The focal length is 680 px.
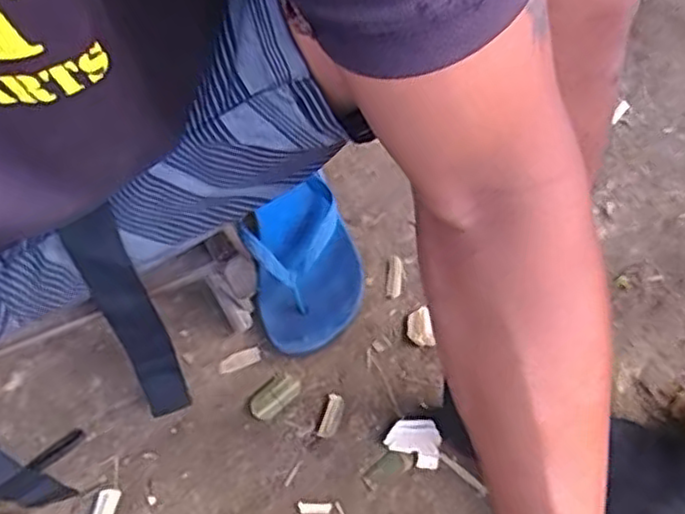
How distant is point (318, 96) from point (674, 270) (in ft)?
1.49

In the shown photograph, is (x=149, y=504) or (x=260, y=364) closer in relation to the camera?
(x=149, y=504)

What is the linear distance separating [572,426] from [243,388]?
40.4 centimetres

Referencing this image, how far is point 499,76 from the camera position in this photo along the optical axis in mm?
226

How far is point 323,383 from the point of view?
0.63m

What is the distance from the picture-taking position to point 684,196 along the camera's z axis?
0.67 meters

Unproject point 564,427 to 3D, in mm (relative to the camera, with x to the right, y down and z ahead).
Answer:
(97, 74, 288)

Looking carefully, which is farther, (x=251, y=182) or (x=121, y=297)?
(x=121, y=297)

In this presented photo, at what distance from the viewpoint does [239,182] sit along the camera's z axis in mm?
399

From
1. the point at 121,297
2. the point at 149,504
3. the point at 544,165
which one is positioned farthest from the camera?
the point at 149,504

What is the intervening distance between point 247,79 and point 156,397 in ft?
1.08

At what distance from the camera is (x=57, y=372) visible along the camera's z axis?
26.60 inches

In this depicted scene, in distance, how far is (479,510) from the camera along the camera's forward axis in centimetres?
54.6

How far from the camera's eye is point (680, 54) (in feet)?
2.68

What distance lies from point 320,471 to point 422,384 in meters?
0.12

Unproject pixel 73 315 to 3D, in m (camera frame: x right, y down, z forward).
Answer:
(-0.189, 0.041, 0.520)

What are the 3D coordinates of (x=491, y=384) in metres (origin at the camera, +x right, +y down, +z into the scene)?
(0.066, 0.056, 0.293)

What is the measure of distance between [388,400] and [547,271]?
36.7 cm

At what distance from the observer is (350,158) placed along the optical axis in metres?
0.75

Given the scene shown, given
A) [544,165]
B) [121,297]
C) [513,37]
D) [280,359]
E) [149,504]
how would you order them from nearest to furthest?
[513,37] → [544,165] → [121,297] → [149,504] → [280,359]

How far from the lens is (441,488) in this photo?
0.56m

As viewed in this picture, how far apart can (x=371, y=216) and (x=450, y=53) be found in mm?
503
